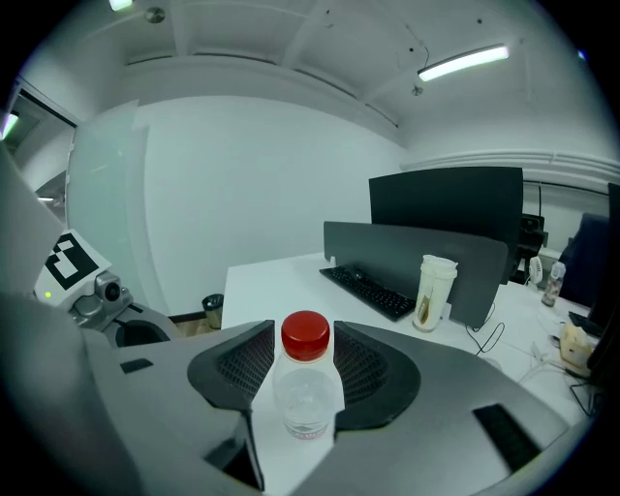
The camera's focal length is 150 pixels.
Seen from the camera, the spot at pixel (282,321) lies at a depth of 40.9 centimeters.
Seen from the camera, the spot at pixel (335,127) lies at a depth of 168.8 centimeters.
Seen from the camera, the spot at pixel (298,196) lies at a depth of 164.8 centimeters.
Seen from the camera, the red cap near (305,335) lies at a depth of 8.3 centimeters.
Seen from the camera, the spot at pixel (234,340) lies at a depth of 6.3 centimeters.
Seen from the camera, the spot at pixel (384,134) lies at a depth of 217.3 centimeters.
